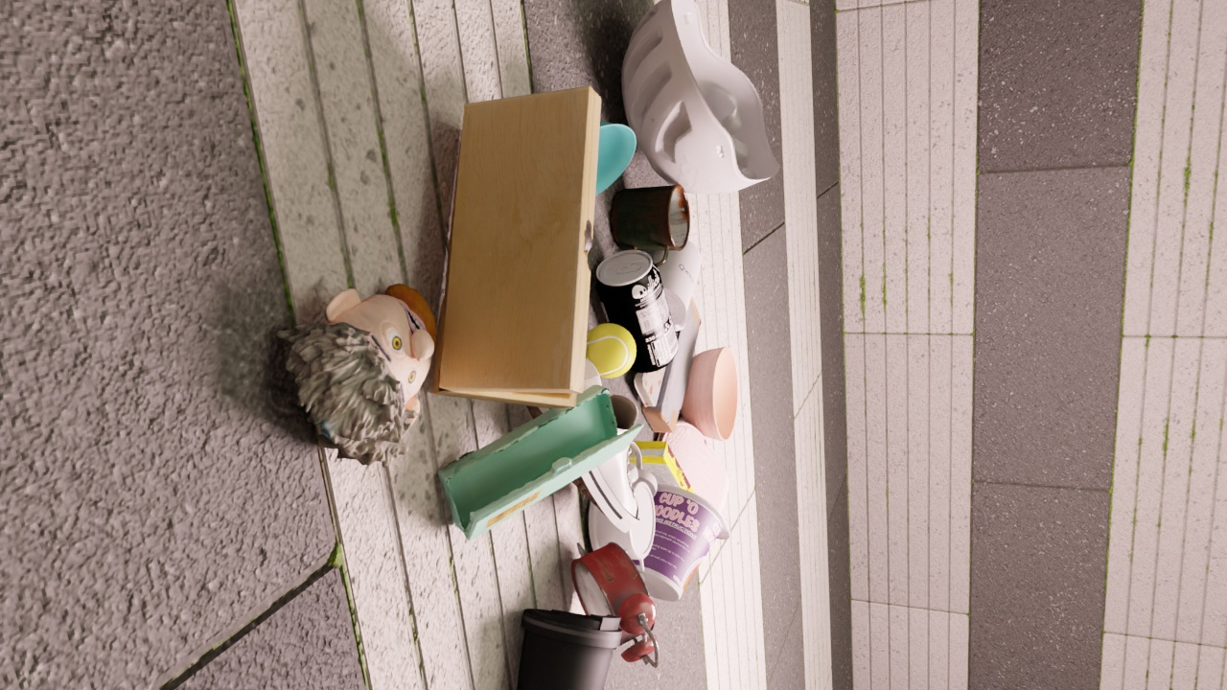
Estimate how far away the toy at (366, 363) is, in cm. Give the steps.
Edge pixels: (356, 290), (356, 460)
Real span across the view: about 12.7 cm
Span in pixels = 460 - 290 = 170 px
Focal length: about 880 px
Distance = focal length * real span / span in pixels = 880 * 12.7 / 170 = 65.7 cm
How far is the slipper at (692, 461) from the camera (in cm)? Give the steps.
Edge pixels: (680, 421), (722, 513)
Real span across the view: about 15.7 cm
Span in pixels = sqrt((722 - 680)^2 + (513 - 421)^2) = 101 px
Distance = focal length * real span / span in pixels = 880 * 15.7 / 101 = 136.8 cm
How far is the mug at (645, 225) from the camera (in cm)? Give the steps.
Edge pixels: (609, 220), (690, 220)
Real span across the view: about 10.5 cm
Span in pixels = 690 - 609 = 81 px
Distance = focal length * real span / span in pixels = 880 * 10.5 / 81 = 114.1 cm
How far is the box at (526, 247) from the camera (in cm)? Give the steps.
Edge pixels: (539, 92), (508, 401)
Real span across the view: about 26.9 cm
Span in pixels = sqrt((539 - 508)^2 + (401 - 92)^2) = 311 px
Distance = focal length * real span / span in pixels = 880 * 26.9 / 311 = 76.1 cm
